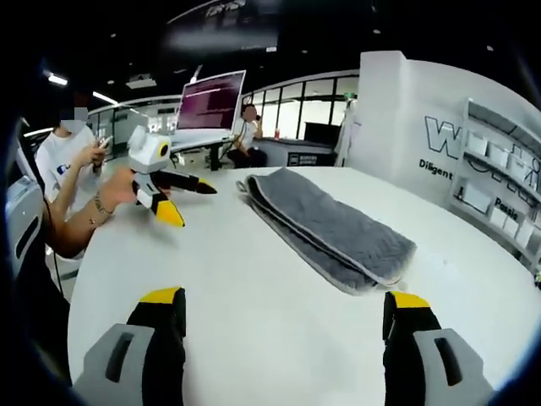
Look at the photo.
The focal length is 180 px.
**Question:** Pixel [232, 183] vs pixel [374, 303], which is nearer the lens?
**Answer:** Pixel [374, 303] is the nearer one.

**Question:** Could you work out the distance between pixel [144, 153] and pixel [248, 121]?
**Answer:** Estimated: 93.7 in.

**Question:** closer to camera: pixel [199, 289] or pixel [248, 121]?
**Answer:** Closer: pixel [199, 289]

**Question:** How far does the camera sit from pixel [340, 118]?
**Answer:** 123.3 in or so.

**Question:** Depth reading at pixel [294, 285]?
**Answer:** 8.0 in, roughly.

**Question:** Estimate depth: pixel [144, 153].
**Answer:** The camera is 8.9 in from pixel [144, 153].

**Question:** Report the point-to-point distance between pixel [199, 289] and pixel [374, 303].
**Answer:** Roughly 8.3 in in a straight line.

